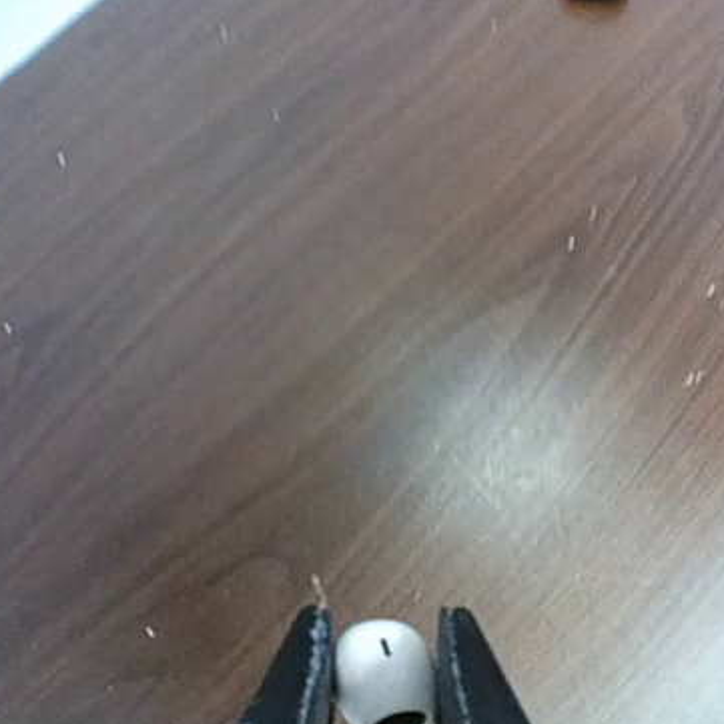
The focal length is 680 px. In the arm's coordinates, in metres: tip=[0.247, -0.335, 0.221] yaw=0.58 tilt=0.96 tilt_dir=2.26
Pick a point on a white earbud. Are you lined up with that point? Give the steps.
White earbud: at (382, 658)
Where the gripper would land if lowered straight down: (385, 639)
Error right in the image ≈ 0.001 m
Error up in the image ≈ -0.003 m
Image right, in the arm's axes = (cos(yaw), sin(yaw)) = (cos(0.58), sin(0.58)) = (0.836, 0.548)
Image up, in the arm's axes = (-sin(yaw), cos(yaw)) = (-0.548, 0.836)
Move = error right × image right + error up × image up = 0.001 × (0.836, 0.548) + (-0.003) × (-0.548, 0.836) = (0.002, -0.002) m
New position = tip + move = (0.247, -0.335) + (0.002, -0.002) = (0.249, -0.337) m
Length of the move = √(0.002² + (-0.002)²) = 0.003 m
Lined up (within 0.02 m)? 0.003 < 0.02, so yes
